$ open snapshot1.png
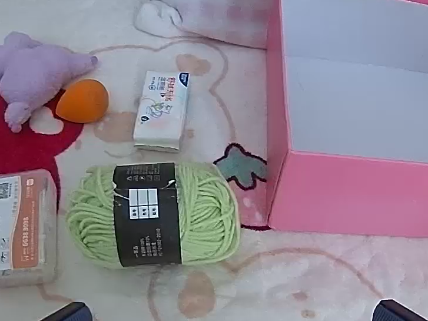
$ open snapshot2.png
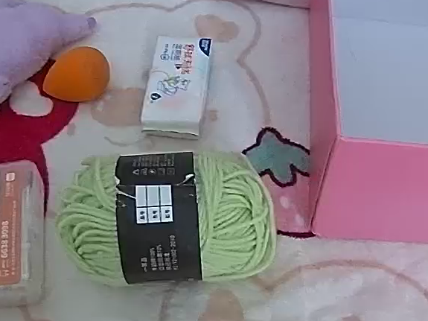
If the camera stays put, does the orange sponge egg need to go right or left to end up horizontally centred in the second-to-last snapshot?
right
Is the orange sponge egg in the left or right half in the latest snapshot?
left
